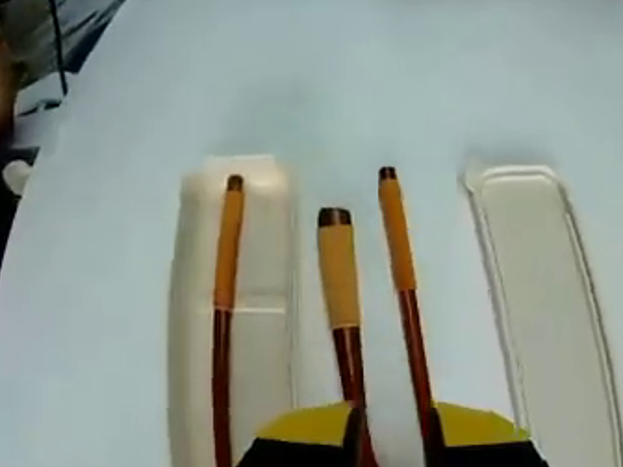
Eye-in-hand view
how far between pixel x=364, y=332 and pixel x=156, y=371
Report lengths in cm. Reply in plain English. Pixel x=156, y=371 lies at a distance from pixel x=364, y=332 of about 9.6 cm.
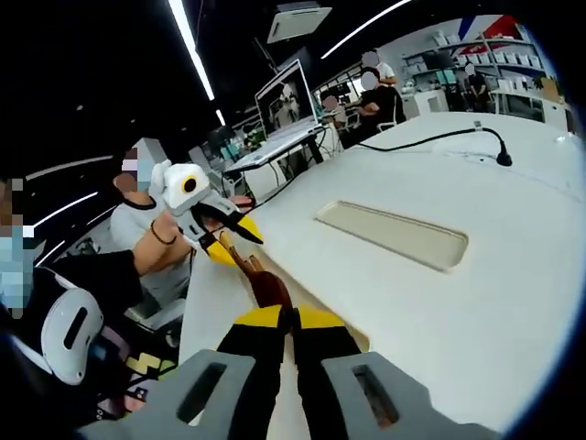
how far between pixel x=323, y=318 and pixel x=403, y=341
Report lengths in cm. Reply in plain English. Pixel x=403, y=341 lies at a distance from pixel x=323, y=318 of about 8.0 cm.
